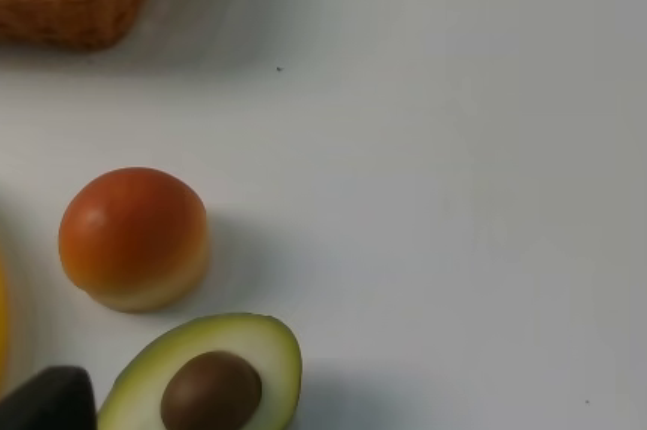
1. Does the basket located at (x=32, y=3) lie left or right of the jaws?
left
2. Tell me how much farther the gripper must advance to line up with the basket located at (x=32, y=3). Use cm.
38
